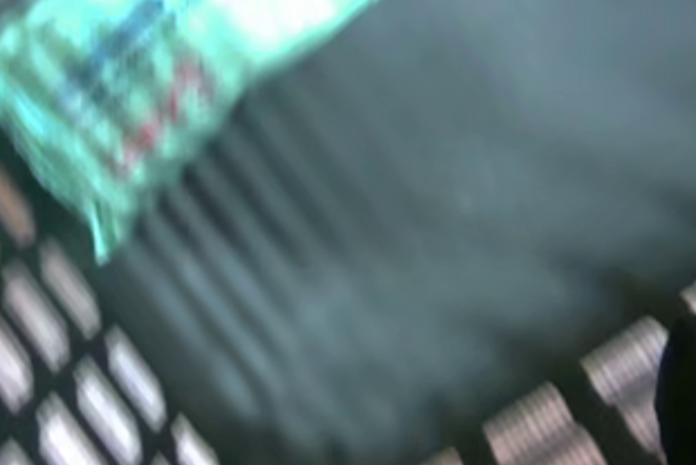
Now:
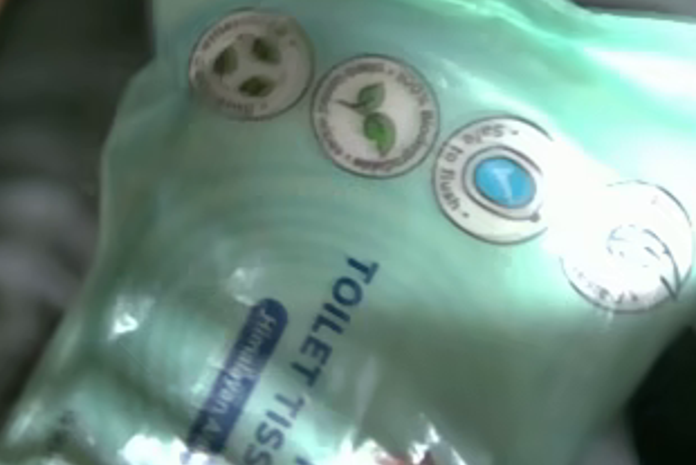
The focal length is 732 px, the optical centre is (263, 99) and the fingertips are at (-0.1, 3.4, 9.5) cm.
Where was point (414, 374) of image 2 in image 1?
[213, 32]
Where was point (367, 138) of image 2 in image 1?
out of view
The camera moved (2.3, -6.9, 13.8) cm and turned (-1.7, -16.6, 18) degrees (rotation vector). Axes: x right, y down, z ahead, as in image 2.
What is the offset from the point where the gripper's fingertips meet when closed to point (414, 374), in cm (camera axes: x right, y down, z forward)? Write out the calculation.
In image 1: (213, 32)
Lens distortion: small
Corrected for the turn = (213, 32) rotated by (1.7, 16.6, -18) degrees = (402, -6)
Parallax in y = -6 - 374 = -380 px
Pixels from centre = -6 - 99 = -105 px
Depth = (focal length * move down - pixels from centre * move ahead) / parallax = (732 * (-6.9) - (-105) * 13.8) / (-380) = (-5050.8 - (-1449)) / (-380) = -3601.8 / (-380) = 9.5 cm
Right of the camera = (x - centre x) * depth / focal length = (414 - 263) * 9.5 / 732 = 2.0 cm
Down from the camera = (y - centre y) * depth / focal length = (374 - 99) * 9.5 / 732 = 3.6 cm
Offset = (right, down, depth) - fingertips = (2.0, 3.6, 9.5) - (-0.1, 3.4, 9.5) = (2.1, 0.2, 0.0) cm
Between the fingers? maybe
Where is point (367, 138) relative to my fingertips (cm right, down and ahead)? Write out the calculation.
In image 1: out of view, so can't triangulate
Depth ~ 8.7 cm
Right of the camera = (x - centre x) * depth / focal length = (367 - 263) * 8.7 / 732 = 1.2 cm
Down from the camera = (y - centre y) * depth / focal length = (138 - 99) * 8.7 / 732 = 0.5 cm
Offset = (right, down, depth) - fingertips = (1.2, 0.5, 8.7) - (-0.1, 3.4, 9.5) = (1.3, -2.9, -0.8) cm
Between the fingers? no
